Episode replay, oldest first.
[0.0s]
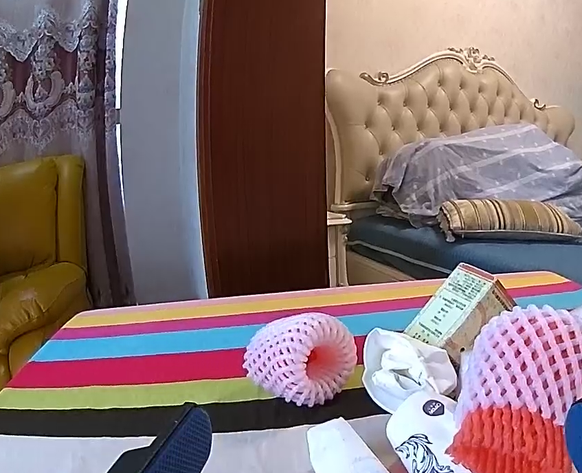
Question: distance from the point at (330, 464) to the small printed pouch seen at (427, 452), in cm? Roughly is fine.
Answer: 6

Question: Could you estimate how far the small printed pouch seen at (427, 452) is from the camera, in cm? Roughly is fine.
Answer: 21

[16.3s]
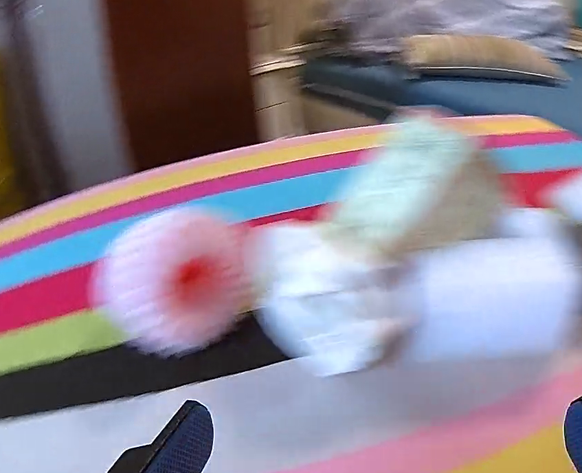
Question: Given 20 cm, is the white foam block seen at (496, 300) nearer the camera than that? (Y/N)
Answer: Y

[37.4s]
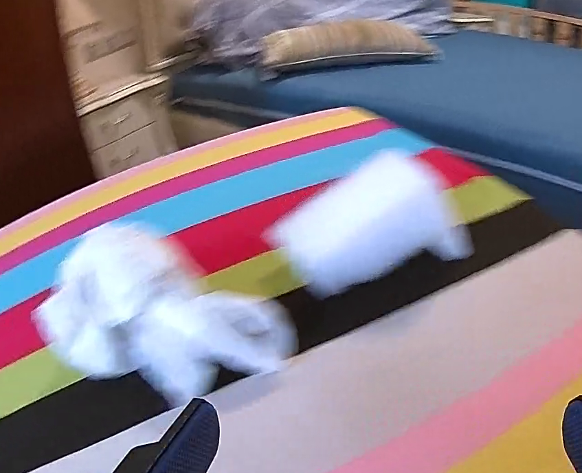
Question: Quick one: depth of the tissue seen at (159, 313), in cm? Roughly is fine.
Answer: 18

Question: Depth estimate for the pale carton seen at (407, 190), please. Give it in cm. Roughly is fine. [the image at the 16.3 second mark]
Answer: 19

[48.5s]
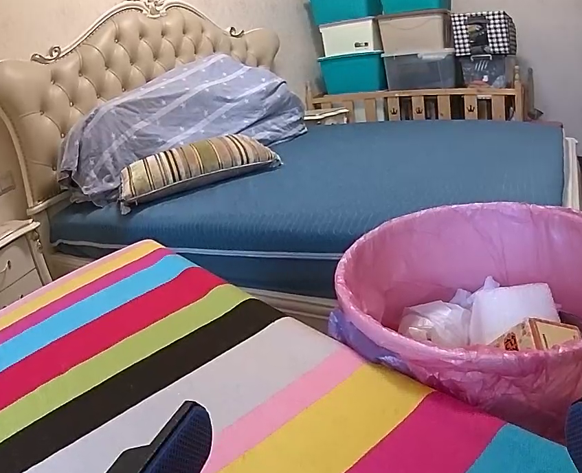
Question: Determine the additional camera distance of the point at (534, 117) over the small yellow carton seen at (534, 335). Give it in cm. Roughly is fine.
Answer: 273

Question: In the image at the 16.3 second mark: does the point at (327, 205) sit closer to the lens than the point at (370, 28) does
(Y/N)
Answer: Y

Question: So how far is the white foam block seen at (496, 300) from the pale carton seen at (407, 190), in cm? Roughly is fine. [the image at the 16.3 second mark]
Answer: 6

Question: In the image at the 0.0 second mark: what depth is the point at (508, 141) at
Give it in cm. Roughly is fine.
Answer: 193

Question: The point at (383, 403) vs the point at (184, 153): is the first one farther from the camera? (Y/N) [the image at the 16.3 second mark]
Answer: N

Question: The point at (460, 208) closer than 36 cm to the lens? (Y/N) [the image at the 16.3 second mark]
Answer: Y

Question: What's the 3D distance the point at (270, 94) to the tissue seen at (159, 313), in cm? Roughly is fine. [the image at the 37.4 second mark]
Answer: 117

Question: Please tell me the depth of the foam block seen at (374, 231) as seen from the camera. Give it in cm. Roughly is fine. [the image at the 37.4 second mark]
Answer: 20

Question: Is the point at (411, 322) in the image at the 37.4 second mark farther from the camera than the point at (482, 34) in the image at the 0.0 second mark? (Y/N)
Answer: N

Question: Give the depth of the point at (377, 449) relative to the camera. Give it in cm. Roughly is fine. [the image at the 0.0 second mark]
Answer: 26

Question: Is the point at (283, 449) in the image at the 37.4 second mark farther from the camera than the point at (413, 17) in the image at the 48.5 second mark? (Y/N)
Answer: N

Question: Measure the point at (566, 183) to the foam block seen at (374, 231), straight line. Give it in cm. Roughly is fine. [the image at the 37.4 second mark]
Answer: 64

